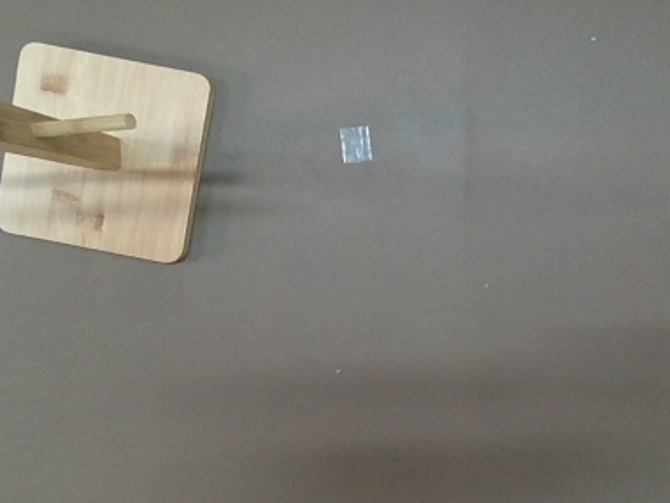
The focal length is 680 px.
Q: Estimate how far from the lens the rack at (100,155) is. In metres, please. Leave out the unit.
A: 0.567
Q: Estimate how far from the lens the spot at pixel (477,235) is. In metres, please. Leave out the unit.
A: 0.567
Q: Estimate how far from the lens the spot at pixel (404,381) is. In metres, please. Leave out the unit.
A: 0.577
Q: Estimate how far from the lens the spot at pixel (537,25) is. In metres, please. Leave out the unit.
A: 0.558
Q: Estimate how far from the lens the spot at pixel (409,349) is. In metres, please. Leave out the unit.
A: 0.576
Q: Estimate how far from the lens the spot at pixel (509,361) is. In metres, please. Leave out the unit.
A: 0.565
